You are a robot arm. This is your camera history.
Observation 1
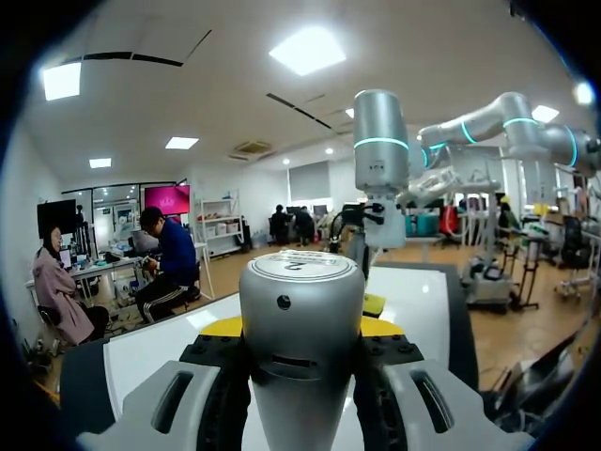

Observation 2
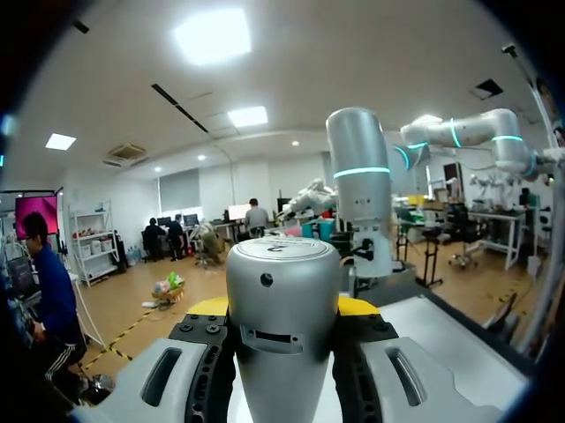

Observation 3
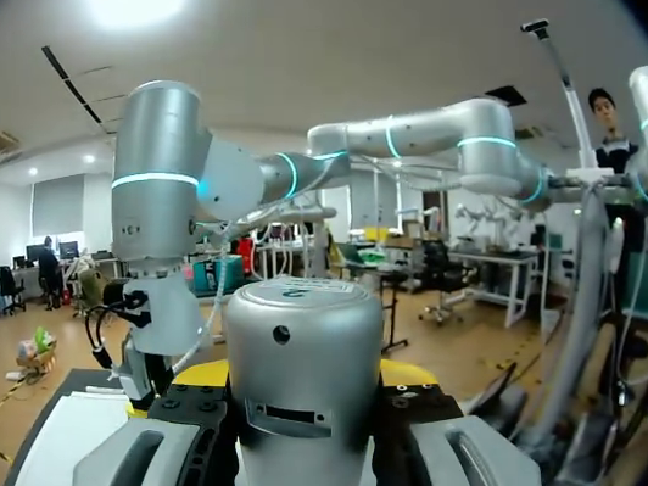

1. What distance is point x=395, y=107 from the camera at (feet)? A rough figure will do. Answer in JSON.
{"estimate_ft": 10}
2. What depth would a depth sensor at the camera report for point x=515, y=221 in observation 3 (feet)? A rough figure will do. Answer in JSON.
{"estimate_ft": 8}
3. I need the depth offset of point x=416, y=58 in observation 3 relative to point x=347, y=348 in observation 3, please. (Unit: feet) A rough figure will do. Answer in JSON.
{"estimate_ft": 6}
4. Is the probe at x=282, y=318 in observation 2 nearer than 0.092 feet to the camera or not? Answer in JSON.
{"estimate": false}
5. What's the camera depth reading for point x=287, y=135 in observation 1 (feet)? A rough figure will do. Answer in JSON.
{"estimate_ft": 13}
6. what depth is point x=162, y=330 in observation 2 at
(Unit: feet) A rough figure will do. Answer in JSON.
{"estimate_ft": 4}
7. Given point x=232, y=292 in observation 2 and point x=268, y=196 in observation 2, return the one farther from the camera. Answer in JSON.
{"estimate": "point x=268, y=196 in observation 2"}
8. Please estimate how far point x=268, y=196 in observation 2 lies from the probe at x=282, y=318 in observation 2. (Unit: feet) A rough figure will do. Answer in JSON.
{"estimate_ft": 16}
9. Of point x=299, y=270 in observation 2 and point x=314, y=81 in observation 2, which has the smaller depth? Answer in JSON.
{"estimate": "point x=299, y=270 in observation 2"}
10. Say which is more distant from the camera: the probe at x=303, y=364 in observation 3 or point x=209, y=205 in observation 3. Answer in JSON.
{"estimate": "point x=209, y=205 in observation 3"}
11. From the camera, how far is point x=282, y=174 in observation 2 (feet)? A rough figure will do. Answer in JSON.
{"estimate_ft": 16}
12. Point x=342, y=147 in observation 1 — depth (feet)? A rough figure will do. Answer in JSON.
{"estimate_ft": 15}
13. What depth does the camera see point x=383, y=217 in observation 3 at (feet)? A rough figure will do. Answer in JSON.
{"estimate_ft": 16}
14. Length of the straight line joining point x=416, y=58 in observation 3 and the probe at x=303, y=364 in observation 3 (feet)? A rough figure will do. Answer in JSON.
{"estimate_ft": 9}
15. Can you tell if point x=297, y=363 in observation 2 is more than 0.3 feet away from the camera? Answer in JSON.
{"estimate": false}
